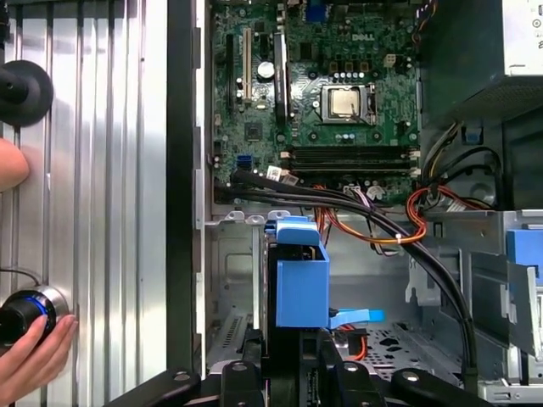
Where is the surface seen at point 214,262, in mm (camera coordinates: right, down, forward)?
(-69, 66, 406)

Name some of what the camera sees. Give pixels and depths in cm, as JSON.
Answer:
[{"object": "disk", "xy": [302, 285], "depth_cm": 12.8}, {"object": "round knob", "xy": [26, 309], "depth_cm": 37.5}]

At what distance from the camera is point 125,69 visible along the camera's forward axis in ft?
1.385

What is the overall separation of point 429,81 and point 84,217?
1.468 feet

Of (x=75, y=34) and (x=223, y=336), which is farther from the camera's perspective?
(x=75, y=34)

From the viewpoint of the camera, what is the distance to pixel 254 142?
15.62 inches

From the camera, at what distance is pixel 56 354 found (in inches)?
15.19

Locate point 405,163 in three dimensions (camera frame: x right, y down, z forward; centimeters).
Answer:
(15.5, -5.2, 38.7)

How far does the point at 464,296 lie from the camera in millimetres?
299

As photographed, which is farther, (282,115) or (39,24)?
(39,24)

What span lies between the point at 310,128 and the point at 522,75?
20.5cm

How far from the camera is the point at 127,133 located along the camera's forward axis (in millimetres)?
419

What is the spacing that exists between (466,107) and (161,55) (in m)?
0.358

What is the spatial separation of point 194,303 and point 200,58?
7.14 inches

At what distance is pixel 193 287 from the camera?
240 mm

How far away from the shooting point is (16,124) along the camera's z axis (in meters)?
0.417

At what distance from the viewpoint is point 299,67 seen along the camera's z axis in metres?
0.400

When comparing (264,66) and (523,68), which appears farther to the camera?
(264,66)
